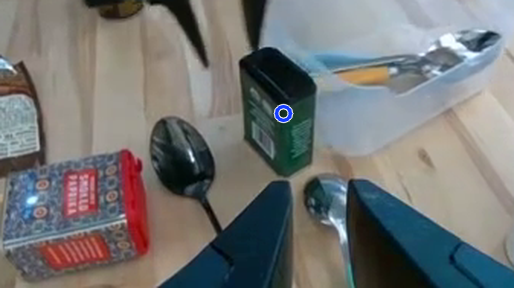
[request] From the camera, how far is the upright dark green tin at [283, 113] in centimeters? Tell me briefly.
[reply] Estimated at 33 cm.
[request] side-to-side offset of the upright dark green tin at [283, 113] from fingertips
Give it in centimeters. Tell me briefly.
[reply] From here, 1 cm to the left.
